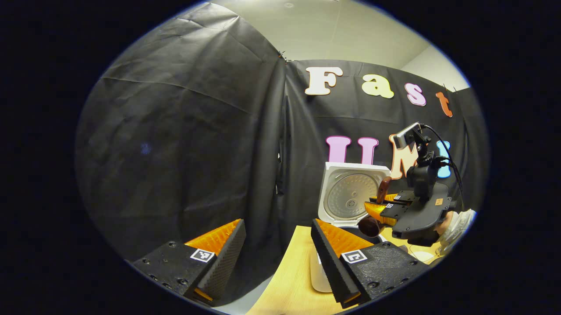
Input: Does the spot at pixel (321, 75) lie beyond 2000 millimetres of the camera? (yes/no)
Output: no
Input: depth check: the spot at pixel (330, 250) beyond the spot at pixel (381, 134)? (yes/no)
Output: no
Input: What distance separates the spot at pixel (330, 250) from the spot at pixel (321, 75) (millimeters)? Reply in plain English.
Output: Approximately 1126 millimetres.
Input: Estimate how far from the lens the spot at pixel (282, 75) is. I need it in millimeters. Reply in plain English.
Output: Close to 855 millimetres.
Input: How far from the camera would you say the spot at pixel (200, 186) is (millimeters)? Reply in plain English.
Output: I'd say 352 millimetres.
Input: Please tell me whether the spot at pixel (187, 131) or the spot at pixel (234, 166) is farther from the camera. Reply in plain English.
Output: The spot at pixel (234, 166), it's more distant.
